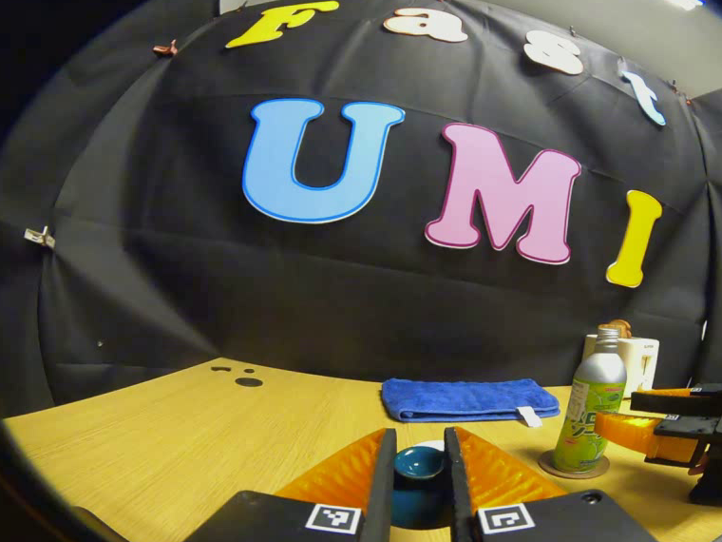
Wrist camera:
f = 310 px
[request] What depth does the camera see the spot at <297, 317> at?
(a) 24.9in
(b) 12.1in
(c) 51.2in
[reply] a
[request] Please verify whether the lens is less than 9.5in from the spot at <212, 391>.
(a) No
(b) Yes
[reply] a
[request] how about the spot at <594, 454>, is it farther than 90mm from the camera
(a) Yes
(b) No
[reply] a
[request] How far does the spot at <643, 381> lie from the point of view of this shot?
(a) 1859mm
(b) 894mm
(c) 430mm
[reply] c
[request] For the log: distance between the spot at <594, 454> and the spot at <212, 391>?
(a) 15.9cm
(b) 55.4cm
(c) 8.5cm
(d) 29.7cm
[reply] b
